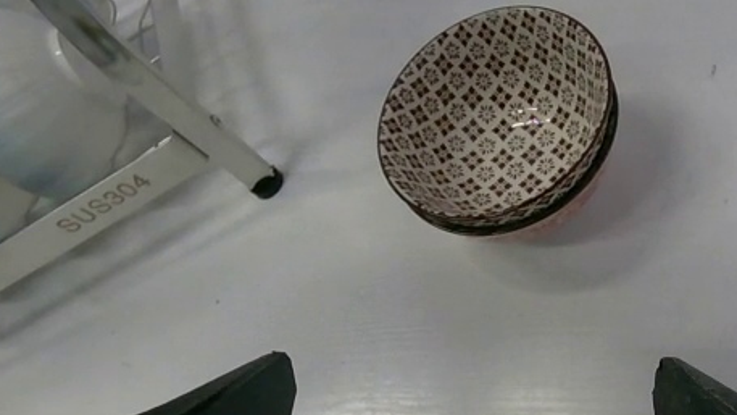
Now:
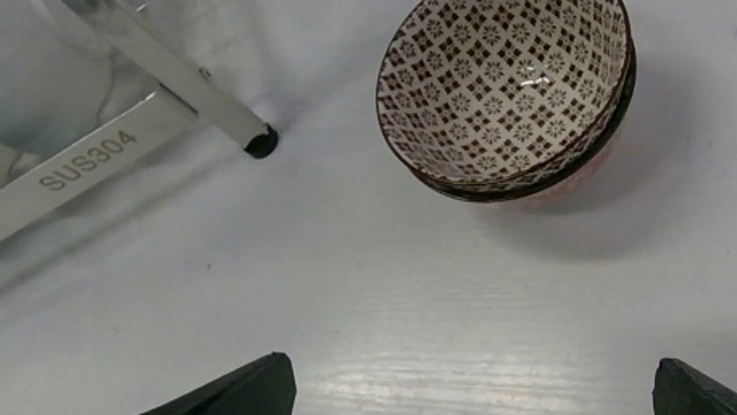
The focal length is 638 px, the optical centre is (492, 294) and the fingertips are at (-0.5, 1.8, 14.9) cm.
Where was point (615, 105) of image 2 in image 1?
[599, 144]
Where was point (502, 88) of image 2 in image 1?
[494, 129]
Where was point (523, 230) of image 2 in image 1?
[516, 261]
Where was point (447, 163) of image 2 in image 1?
[444, 200]
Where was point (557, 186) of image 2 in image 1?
[547, 220]
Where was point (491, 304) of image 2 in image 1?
[487, 332]
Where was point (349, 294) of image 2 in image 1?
[352, 326]
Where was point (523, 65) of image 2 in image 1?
[514, 108]
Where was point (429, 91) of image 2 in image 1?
[427, 133]
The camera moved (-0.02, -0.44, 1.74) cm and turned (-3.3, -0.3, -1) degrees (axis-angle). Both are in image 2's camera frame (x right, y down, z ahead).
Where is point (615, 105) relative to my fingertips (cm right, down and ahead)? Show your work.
Same point in image 1: (599, 144)
Lens distortion: small
Without the rotation = (599, 144) rotated by (3.3, 0.3, 1) degrees = (607, 106)
Shift in x = 607 - 615 = -8 px, too small to triangulate
Depth ≈ 26.0 cm
Right of the camera = (x - centre x) · depth / focal length = (615 - 492) · 26.0 / 638 = 5.0 cm
Down from the camera = (y - centre y) · depth / focal length = (105 - 294) · 26.0 / 638 = -7.7 cm
Offset = (right, down, depth) - fingertips = (5.0, -7.7, 26.0) - (-0.5, 1.8, 14.9) = (5.5, -9.5, 11.1) cm
Between the fingers? no
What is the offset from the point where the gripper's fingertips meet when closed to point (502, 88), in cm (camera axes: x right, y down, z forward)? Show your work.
Same point in image 1: (494, 129)
Lens distortion: small
Without the rotation = (494, 129) rotated by (3.3, 0.3, 1) degrees = (501, 89)
Shift in x = 501 - 502 = -1 px, too small to triangulate
Depth ≈ 33.1 cm
Right of the camera = (x - centre x) · depth / focal length = (502 - 492) · 33.1 / 638 = 0.5 cm
Down from the camera = (y - centre y) · depth / focal length = (88 - 294) · 33.1 / 638 = -10.7 cm
Offset = (right, down, depth) - fingertips = (0.5, -10.7, 33.1) - (-0.5, 1.8, 14.9) = (1.0, -12.5, 18.2) cm
Between the fingers? no
